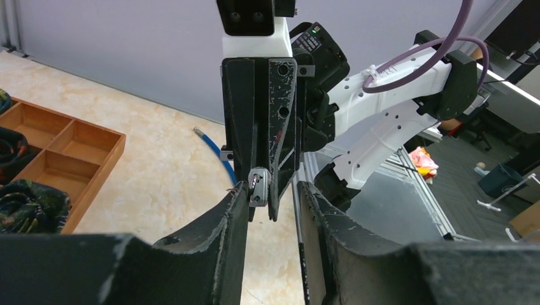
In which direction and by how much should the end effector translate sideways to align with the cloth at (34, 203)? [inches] 11.8 inches to the left.
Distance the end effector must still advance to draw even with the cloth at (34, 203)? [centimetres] Roughly 8.8 centimetres.
